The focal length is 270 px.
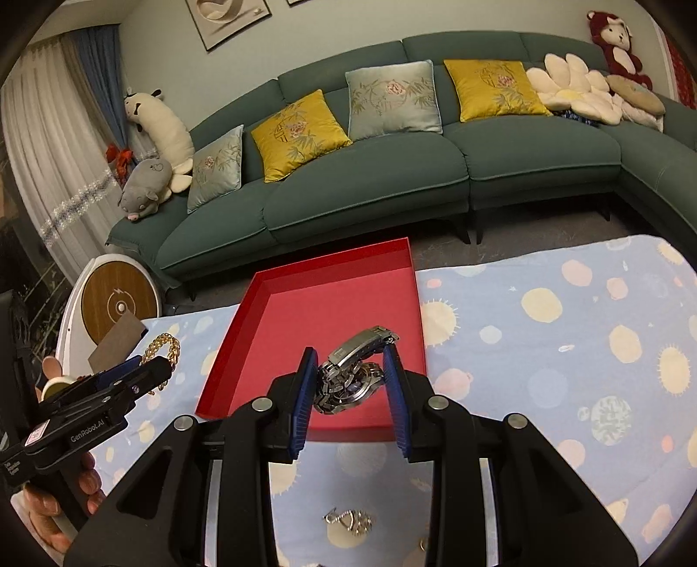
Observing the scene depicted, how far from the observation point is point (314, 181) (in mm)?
880

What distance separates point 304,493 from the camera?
18.5 cm

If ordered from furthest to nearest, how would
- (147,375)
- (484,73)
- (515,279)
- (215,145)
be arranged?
(215,145)
(484,73)
(515,279)
(147,375)

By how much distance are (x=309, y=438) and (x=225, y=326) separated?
266 mm

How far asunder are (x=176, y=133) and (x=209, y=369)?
5.844 feet

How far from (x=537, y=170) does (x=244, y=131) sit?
1.39m

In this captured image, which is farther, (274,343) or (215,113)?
(215,113)

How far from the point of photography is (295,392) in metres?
0.09

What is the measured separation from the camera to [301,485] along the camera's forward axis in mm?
193

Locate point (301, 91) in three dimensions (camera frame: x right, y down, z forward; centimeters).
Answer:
(-25.1, -101.5, 114.8)

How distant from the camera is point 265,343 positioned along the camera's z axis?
1.147 feet

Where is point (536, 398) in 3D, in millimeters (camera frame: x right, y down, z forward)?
(167, 103, 179)

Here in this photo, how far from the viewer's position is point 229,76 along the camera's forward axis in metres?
1.17

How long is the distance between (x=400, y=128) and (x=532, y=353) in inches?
41.08

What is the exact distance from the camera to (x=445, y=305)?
0.30 metres

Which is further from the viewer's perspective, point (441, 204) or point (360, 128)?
point (360, 128)

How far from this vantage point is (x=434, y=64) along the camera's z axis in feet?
3.04
